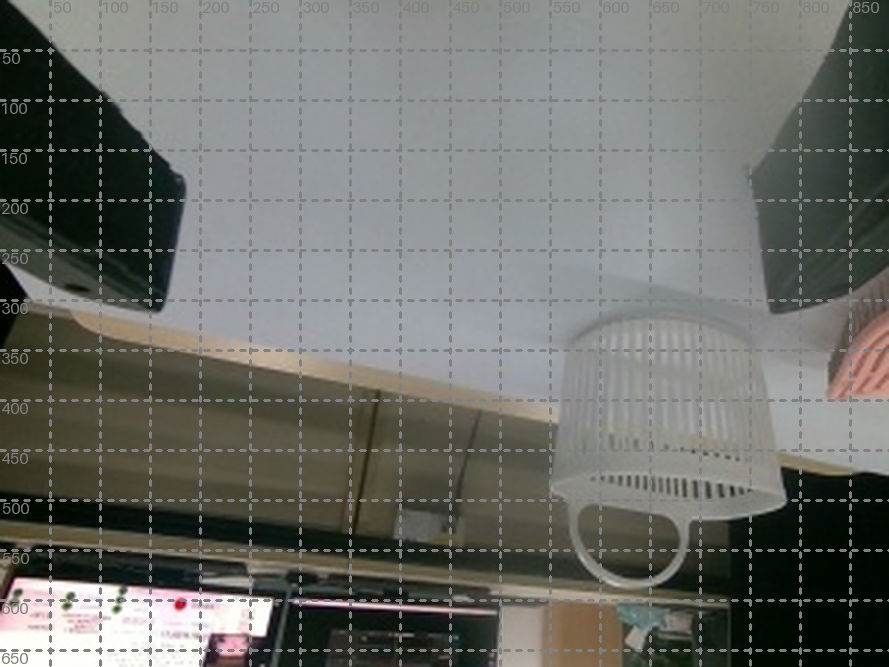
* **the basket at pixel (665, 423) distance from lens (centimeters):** 31.6
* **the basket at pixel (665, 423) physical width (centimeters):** 12.5
